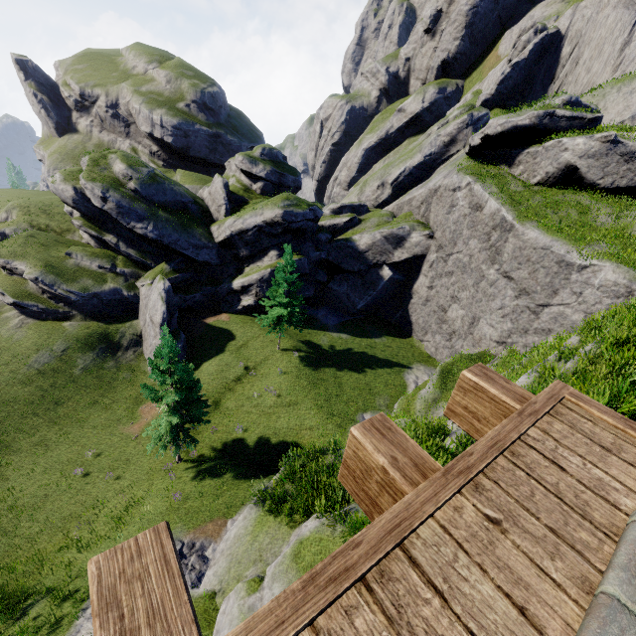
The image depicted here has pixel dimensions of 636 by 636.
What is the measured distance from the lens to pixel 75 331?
31.6 m

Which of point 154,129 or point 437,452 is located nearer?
point 437,452

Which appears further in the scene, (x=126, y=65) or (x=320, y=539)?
(x=126, y=65)

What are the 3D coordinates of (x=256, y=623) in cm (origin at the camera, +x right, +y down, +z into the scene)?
(-20, 100, 104)

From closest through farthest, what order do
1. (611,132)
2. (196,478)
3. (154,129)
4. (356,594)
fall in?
(356,594)
(196,478)
(611,132)
(154,129)

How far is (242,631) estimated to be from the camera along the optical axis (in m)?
1.02

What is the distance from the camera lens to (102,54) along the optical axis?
61.2 m

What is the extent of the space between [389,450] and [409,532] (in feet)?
1.67

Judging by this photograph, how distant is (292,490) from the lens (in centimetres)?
1151

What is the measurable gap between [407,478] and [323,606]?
30.6 inches

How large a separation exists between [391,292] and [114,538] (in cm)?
3345

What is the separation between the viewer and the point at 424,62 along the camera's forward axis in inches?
2331

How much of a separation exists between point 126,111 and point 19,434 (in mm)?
51977

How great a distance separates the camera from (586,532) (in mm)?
1517

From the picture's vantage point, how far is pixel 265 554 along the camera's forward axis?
10562 millimetres

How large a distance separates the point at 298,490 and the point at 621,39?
59.0m

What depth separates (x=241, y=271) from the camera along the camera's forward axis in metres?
36.8

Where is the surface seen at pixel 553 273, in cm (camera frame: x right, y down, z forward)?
(1606, -302, 2173)

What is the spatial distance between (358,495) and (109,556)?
136 cm

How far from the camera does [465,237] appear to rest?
29547 mm

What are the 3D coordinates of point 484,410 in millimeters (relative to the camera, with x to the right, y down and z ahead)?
(1365, 762, 2607)

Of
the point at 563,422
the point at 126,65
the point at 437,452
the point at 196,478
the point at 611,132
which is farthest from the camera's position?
the point at 126,65

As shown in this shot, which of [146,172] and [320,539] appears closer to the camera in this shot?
[320,539]
